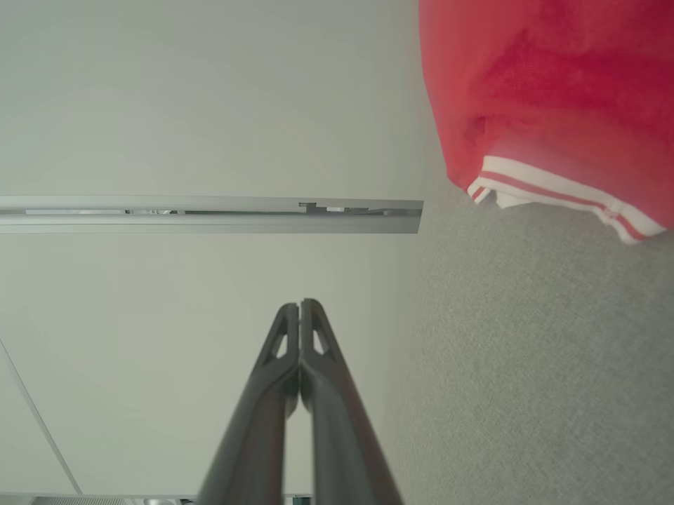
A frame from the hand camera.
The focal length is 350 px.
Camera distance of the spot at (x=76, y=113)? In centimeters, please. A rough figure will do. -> around 53 cm
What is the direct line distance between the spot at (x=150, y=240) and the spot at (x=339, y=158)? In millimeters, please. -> around 404 mm
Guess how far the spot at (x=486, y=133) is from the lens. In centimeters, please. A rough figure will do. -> around 20 cm
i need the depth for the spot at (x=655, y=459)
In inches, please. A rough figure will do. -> around 6 in
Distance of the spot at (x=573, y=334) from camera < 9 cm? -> no
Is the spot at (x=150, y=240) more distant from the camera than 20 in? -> yes
